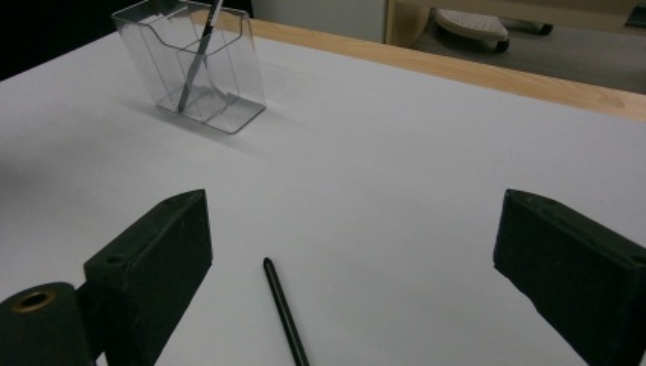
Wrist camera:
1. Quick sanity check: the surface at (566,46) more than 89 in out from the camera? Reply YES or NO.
NO
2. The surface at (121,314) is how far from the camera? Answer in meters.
It's roughly 0.060 m from the lens.
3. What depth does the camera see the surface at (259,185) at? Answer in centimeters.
It's roughly 28.6 cm from the lens.
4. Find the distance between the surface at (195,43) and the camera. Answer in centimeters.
30.6 cm or so.
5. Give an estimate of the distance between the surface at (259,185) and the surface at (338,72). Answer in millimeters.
roughly 202 mm
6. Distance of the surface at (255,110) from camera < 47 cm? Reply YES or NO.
YES
